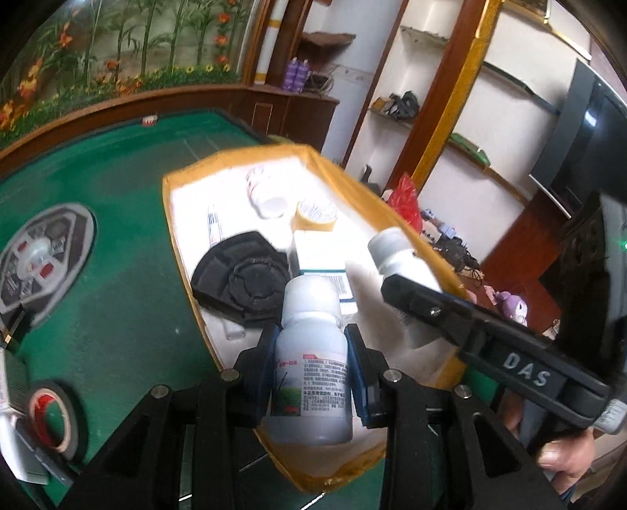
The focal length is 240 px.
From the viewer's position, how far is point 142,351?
0.437 ft

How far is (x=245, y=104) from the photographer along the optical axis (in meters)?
1.119

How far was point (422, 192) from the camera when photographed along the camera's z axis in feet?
3.757

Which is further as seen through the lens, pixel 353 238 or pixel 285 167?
pixel 285 167

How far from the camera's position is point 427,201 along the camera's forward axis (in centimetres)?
114.4

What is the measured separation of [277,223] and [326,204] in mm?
51

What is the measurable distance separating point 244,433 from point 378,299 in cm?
14.9

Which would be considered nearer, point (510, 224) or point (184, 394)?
point (184, 394)

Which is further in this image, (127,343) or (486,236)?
(486,236)

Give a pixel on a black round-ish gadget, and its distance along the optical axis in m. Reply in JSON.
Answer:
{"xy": [243, 281], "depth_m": 0.145}

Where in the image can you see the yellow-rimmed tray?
(176, 220)

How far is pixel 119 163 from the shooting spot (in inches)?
10.78

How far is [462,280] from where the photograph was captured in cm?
95.5

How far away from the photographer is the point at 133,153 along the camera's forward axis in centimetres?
30.1

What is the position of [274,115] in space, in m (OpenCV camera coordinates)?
(-0.208, -0.865, 1.196)

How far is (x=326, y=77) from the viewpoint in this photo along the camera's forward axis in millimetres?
1223

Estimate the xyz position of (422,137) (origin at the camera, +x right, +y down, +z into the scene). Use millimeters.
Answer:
(534, -606, 952)

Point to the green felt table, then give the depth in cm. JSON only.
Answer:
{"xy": [129, 294], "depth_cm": 15.7}

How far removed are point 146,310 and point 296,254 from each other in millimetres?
127

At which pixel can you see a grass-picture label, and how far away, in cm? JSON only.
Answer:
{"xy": [312, 369], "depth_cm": 8.6}

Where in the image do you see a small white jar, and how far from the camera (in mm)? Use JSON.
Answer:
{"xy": [267, 196], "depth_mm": 231}

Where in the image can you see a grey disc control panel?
[39, 263]

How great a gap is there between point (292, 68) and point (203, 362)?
1.488 metres
